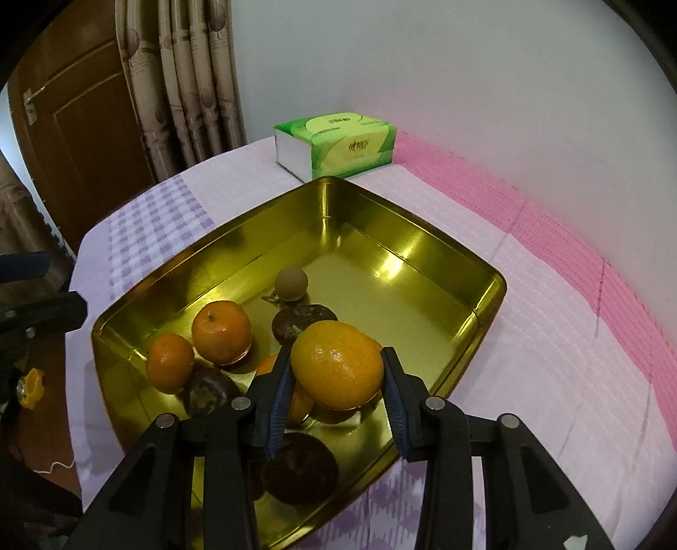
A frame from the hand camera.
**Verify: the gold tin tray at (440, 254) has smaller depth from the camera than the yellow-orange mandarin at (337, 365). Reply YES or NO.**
NO.

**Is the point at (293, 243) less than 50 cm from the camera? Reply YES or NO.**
YES.

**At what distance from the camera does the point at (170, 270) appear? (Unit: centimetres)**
16 cm.

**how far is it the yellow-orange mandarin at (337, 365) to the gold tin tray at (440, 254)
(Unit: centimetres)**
13 cm.

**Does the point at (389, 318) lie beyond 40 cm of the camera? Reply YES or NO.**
NO.

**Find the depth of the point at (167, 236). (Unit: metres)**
0.24 m.

